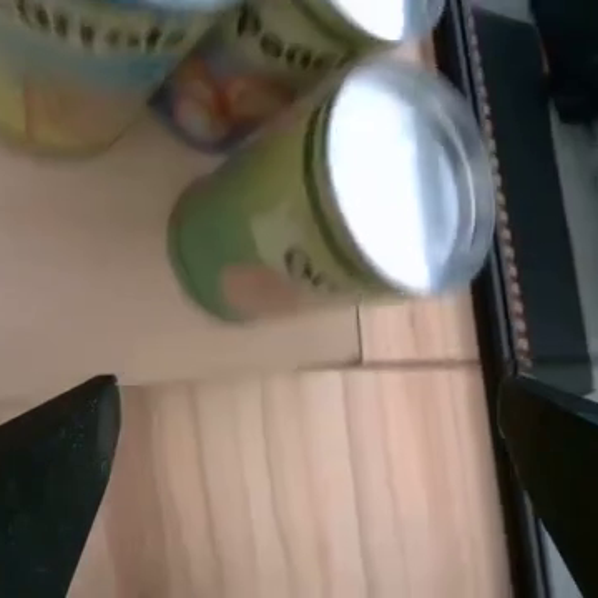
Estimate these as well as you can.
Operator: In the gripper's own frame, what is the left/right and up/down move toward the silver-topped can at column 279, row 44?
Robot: Left by 0.7 centimetres; up by 7.2 centimetres.
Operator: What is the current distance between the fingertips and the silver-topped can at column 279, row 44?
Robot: Around 10.9 centimetres.
